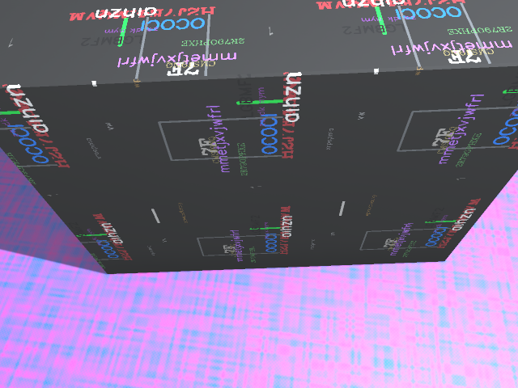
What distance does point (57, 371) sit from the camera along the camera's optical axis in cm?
24.4

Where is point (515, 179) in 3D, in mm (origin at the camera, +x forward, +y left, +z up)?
(304, -181, 10)

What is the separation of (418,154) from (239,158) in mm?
74

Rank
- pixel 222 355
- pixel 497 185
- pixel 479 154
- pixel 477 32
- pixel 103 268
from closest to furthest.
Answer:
pixel 477 32 < pixel 479 154 < pixel 497 185 < pixel 222 355 < pixel 103 268

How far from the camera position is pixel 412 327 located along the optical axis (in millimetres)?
250

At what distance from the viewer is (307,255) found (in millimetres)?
258

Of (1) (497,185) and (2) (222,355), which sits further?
(2) (222,355)

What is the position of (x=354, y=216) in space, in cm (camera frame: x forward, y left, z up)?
(22.0, -4.9, -1.1)

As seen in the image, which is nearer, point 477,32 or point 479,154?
point 477,32

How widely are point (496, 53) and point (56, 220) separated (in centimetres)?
27.7

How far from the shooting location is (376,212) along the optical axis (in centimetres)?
21.7

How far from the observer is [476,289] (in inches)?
10.30

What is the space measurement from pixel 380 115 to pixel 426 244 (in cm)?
12.1

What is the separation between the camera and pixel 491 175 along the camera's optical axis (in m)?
0.19

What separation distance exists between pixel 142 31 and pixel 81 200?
0.285 feet

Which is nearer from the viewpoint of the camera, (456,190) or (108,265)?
(456,190)

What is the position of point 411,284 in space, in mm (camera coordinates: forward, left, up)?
(265, -94, -56)

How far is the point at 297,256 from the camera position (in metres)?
0.26

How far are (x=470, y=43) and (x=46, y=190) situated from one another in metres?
0.18

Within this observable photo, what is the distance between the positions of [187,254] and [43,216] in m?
0.12

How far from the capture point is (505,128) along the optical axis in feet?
0.54

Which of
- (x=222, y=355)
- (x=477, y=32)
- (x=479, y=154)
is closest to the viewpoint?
(x=477, y=32)

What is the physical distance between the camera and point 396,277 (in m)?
0.27
